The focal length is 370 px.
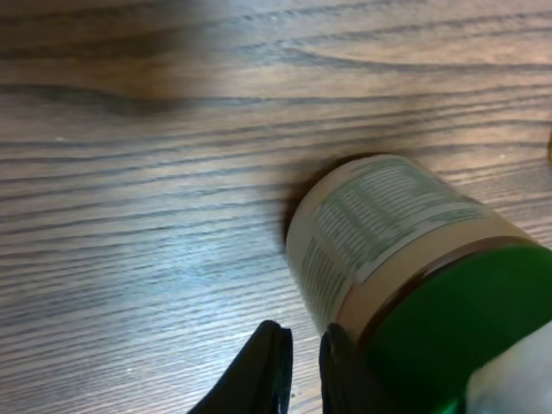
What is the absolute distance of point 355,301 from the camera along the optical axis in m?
0.097

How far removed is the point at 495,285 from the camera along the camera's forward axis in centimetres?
8.1

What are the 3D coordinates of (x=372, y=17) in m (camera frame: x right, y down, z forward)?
(0.029, -0.058, 0.112)

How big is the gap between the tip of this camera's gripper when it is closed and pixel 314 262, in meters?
0.029

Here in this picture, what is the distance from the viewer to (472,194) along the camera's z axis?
0.522 feet

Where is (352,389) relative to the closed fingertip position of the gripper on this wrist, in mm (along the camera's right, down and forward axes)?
(7, -4, -35)

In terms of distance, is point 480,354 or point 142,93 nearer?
point 480,354

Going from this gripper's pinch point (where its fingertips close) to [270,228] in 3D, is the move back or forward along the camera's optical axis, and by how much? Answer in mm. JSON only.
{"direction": "forward", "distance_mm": 45}

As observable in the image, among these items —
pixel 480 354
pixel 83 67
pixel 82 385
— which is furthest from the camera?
pixel 82 385

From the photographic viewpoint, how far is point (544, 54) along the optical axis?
0.438ft

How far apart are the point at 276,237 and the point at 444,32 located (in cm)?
9.2

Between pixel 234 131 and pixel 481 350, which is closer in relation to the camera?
pixel 481 350

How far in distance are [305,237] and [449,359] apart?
0.199 feet

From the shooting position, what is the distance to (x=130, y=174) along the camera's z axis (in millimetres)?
116

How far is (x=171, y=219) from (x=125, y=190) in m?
0.017

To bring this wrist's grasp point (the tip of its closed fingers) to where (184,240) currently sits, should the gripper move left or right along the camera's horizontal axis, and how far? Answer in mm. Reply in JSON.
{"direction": "left", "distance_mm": 37}

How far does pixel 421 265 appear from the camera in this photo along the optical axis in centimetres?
8.9

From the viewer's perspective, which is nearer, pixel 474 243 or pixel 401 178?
pixel 474 243

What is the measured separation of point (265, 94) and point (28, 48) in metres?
0.061

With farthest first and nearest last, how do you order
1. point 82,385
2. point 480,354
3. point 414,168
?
1. point 82,385
2. point 414,168
3. point 480,354

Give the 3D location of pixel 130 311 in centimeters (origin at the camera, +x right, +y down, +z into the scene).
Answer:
(-5.3, 3.8, 14.1)

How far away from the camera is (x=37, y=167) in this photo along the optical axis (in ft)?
0.356

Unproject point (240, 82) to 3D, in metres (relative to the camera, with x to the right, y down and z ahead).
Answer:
(-0.010, -0.037, 0.111)

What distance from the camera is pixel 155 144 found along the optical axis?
11.4 cm

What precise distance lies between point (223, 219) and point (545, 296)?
0.096 m

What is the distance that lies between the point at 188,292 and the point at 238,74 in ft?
0.269

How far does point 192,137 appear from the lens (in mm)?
116
